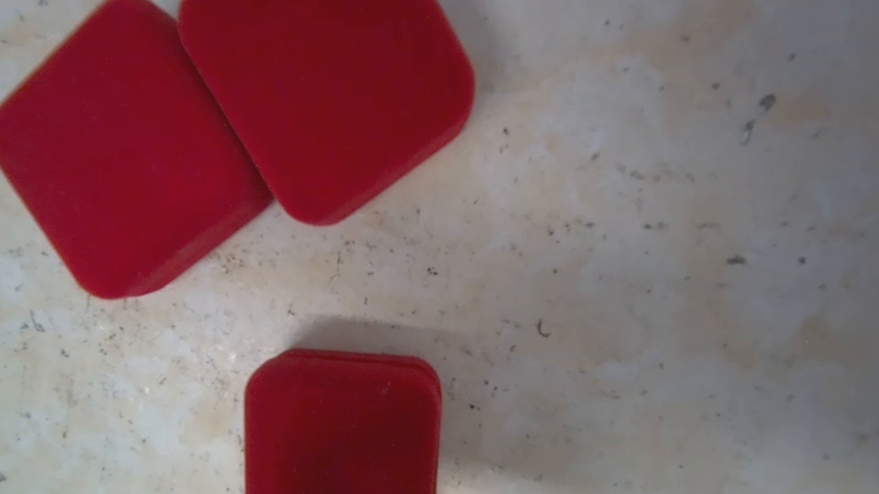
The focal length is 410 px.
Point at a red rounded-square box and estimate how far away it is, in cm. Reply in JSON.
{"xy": [339, 413], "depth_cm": 10.6}
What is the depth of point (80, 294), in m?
0.133
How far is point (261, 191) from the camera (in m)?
0.099
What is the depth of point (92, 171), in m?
0.101
